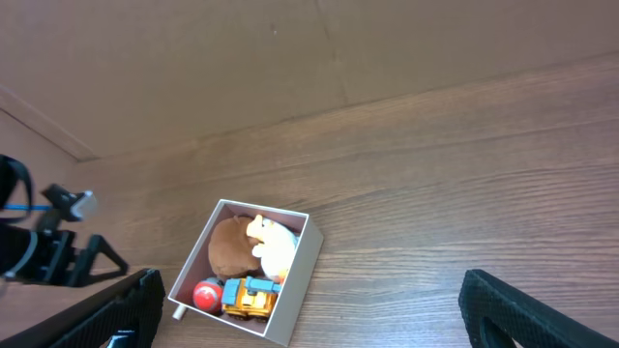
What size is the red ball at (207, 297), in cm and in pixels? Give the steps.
True size ≈ 5.0 cm
Edge pixels: (207, 279), (207, 311)
Apparent size = 311 − 279 = 32 px
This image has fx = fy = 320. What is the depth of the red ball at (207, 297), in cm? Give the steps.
Distance = focal length × true size ÷ apparent size = 320 × 5.0 ÷ 32 = 50.0 cm
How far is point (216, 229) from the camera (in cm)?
57.6
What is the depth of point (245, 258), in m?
0.535
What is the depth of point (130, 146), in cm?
95.2
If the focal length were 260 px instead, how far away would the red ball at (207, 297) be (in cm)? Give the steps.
Distance = focal length × true size ÷ apparent size = 260 × 5.0 ÷ 32 = 40.6 cm
